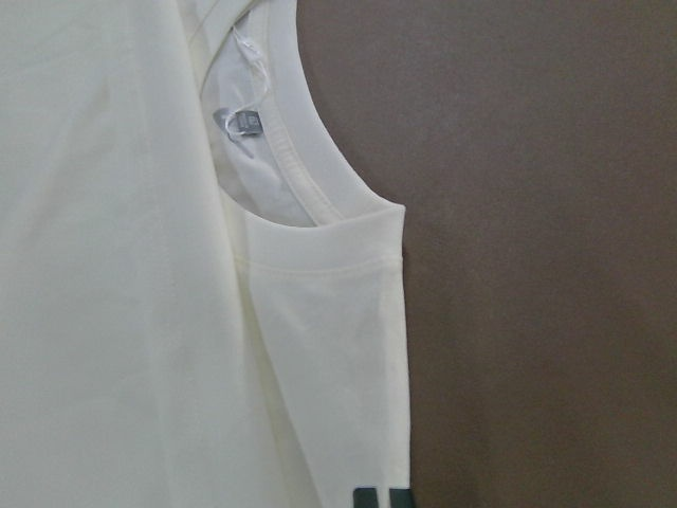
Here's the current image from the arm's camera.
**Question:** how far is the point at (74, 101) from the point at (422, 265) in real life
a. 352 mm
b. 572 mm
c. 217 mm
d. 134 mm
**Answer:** c

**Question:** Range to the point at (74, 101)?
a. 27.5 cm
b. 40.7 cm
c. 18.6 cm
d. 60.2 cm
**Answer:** a

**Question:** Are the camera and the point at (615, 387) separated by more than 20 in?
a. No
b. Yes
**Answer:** a

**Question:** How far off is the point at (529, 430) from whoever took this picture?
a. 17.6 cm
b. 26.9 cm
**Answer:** a

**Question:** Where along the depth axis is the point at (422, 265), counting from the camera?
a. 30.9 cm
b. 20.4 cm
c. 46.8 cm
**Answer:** b

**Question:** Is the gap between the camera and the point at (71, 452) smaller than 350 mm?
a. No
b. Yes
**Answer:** b

